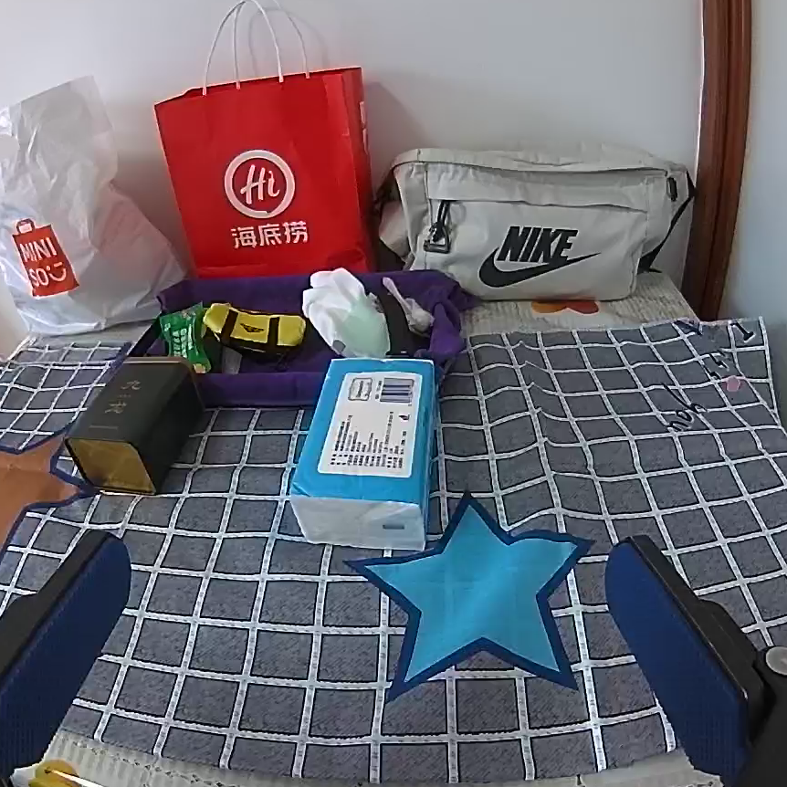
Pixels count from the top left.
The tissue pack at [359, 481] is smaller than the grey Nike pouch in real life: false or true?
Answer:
true
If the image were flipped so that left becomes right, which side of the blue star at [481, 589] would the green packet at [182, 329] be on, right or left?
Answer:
right
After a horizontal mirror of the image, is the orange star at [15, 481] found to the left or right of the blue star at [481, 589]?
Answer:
right
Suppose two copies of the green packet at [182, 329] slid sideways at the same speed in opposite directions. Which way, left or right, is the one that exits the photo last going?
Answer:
right
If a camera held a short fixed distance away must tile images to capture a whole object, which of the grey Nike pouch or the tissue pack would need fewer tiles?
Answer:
the tissue pack
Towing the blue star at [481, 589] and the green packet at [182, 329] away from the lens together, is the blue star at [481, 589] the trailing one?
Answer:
yes
